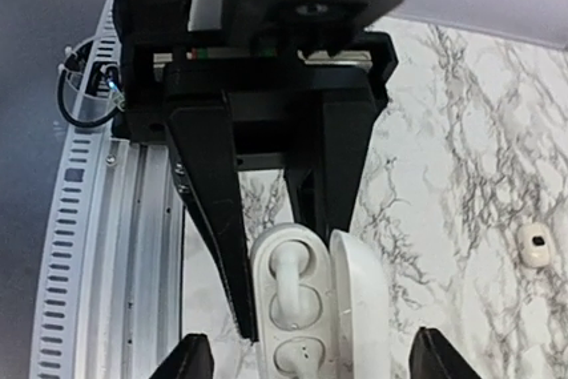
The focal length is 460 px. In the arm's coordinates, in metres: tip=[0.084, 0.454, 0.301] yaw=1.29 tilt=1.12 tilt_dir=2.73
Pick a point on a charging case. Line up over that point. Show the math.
Charging case: pixel (323, 319)
Going straight down, the gripper lands at: (279, 372)
Offset right in the picture ≈ 0.011 m
Offset up in the picture ≈ 0.015 m
Picture right, in the arm's axes = (cos(yaw), sin(yaw)) = (cos(1.29), sin(1.29)) = (0.277, 0.961)
Picture up, in the arm's axes = (-sin(yaw), cos(yaw)) = (-0.961, 0.277)
Move = offset right · picture right + offset up · picture up = 0.011 · (0.277, 0.961) + 0.015 · (-0.961, 0.277) = (-0.011, 0.015) m
New position = tip + move = (0.084, 0.454) + (-0.011, 0.015) = (0.073, 0.469) m
Length of the move = √((-0.011)² + 0.015²) = 0.019 m
Lined up already (within 0.02 m)? 0.019 < 0.02, so yes
